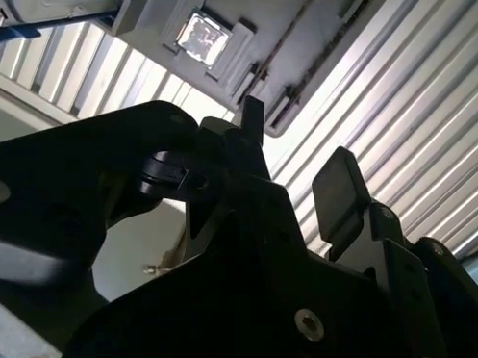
Planning a pinch grasp on the small square silver processor located at (202, 38): how wide is it (inches)? Tell me briefly.
=> 1.4in
